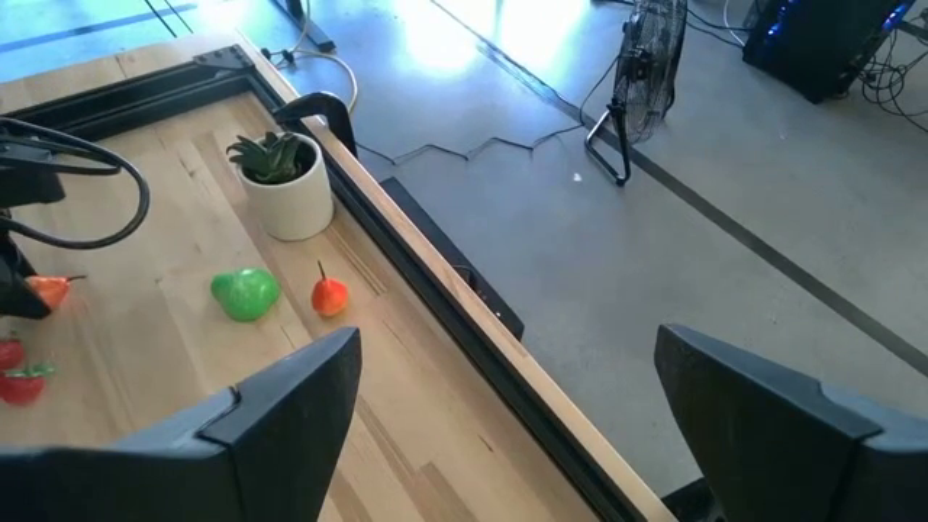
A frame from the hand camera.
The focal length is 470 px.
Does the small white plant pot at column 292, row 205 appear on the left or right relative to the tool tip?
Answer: left
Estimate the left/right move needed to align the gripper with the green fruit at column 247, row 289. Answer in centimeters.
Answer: 20.5 cm left
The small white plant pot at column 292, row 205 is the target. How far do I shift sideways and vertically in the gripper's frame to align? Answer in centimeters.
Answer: 17.5 cm left, then 4.6 cm down
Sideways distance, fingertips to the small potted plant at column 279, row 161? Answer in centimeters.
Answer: 18.5 cm left
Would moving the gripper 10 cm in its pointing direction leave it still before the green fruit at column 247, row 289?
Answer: yes
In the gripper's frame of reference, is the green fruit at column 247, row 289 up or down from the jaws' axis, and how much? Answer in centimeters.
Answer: 10.8 cm down
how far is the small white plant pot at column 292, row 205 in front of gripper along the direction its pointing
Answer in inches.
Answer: 12.6 in
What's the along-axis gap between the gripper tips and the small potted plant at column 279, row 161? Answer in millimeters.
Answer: 329 mm
